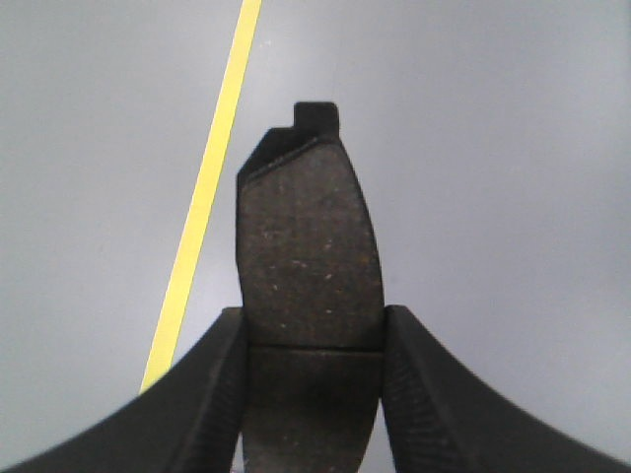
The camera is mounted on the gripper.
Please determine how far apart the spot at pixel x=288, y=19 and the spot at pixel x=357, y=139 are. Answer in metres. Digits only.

0.44

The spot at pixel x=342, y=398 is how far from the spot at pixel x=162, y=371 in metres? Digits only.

1.08

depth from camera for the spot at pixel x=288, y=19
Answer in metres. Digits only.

1.40

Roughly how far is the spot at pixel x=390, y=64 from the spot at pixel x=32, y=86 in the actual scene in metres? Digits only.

1.03

